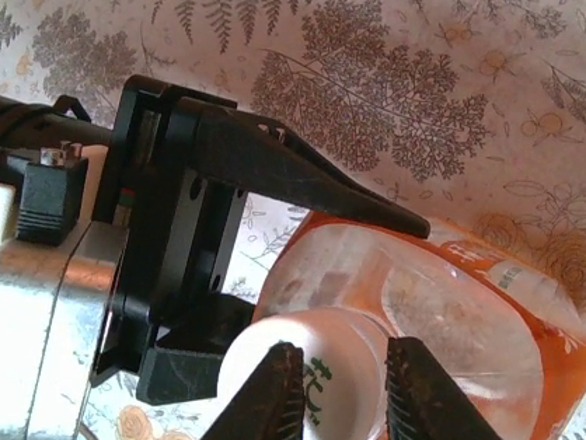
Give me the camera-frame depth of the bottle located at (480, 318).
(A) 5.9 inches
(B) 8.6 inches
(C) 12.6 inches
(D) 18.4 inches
A
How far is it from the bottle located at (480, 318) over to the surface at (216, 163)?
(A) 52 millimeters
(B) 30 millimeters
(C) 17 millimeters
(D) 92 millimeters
D
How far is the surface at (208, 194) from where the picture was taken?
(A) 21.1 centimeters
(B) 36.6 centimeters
A
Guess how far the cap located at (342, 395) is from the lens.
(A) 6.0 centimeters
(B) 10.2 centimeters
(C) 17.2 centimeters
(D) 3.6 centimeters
B
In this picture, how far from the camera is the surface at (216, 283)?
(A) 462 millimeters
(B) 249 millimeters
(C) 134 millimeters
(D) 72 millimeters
B
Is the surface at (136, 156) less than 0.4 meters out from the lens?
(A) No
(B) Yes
B
